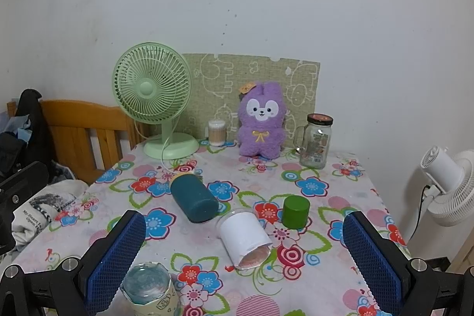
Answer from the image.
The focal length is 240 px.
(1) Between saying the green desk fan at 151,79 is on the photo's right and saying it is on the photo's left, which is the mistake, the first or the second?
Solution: the first
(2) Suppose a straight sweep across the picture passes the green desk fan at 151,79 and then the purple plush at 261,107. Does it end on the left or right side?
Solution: right
